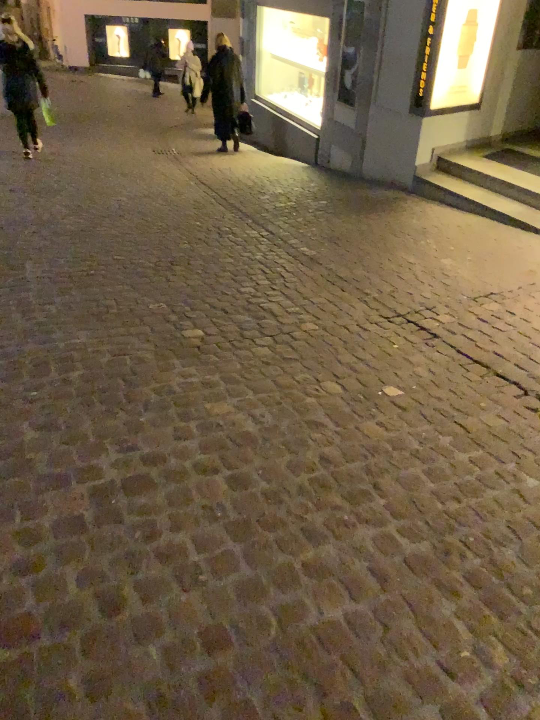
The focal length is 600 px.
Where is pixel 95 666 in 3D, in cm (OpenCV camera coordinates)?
(-39, 70, 133)

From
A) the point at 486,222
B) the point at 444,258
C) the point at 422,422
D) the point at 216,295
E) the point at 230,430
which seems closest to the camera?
the point at 230,430

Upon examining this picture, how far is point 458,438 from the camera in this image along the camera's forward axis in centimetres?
228

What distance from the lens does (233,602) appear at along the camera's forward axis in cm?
152

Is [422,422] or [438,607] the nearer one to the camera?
[438,607]

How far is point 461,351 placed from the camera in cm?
299

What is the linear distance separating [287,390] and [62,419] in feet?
2.96

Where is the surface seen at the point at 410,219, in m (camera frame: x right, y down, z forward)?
(1.17, -1.10, 4.94)

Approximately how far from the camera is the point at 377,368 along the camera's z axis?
275cm

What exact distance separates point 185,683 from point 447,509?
978 millimetres

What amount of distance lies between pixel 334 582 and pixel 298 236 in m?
3.33

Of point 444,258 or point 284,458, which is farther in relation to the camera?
point 444,258

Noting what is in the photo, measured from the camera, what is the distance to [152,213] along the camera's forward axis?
4.87 metres

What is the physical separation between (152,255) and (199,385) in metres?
1.79

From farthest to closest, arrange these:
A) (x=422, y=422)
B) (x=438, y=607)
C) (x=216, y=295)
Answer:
(x=216, y=295) > (x=422, y=422) > (x=438, y=607)

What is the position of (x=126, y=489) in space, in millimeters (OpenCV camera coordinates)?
(-449, 432, 1878)

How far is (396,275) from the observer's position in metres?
3.93

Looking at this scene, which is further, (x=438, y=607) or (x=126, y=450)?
(x=126, y=450)

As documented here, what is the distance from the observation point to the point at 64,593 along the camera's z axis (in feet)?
4.94

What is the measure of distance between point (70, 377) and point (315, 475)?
1144 mm

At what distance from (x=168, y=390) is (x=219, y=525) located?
82 cm

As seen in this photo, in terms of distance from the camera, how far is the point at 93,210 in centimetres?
480

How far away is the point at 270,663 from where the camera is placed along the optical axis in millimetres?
1374
